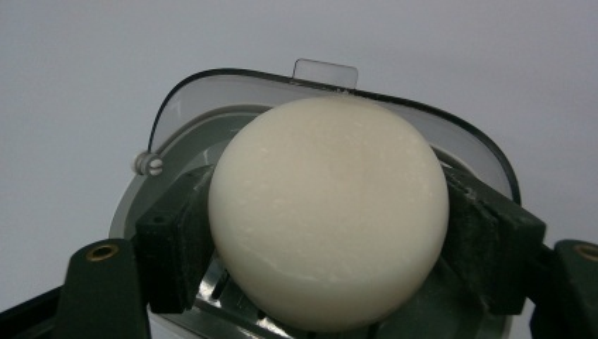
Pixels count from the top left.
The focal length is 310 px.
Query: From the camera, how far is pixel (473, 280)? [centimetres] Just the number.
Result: 7.6
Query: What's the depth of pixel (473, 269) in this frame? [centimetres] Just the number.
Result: 7.6
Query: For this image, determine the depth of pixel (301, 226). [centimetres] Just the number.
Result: 7.1
